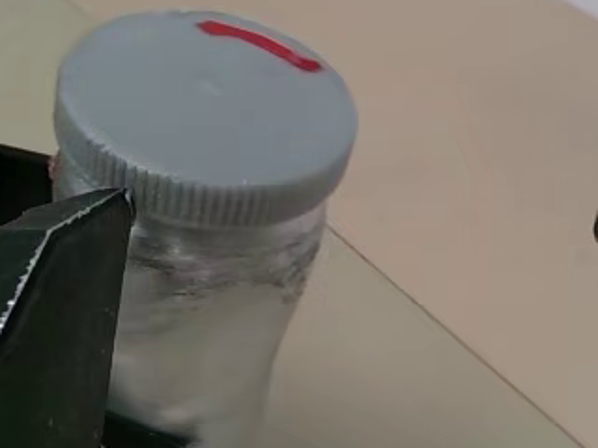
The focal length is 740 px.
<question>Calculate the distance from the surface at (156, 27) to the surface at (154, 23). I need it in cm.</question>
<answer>0.2 cm.</answer>
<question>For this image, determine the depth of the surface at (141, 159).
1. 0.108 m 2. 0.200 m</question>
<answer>1.</answer>
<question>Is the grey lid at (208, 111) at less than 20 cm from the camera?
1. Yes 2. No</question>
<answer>1.</answer>
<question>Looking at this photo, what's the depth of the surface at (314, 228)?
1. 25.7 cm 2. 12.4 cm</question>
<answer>2.</answer>
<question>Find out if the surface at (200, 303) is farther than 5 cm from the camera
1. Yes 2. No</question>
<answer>1.</answer>
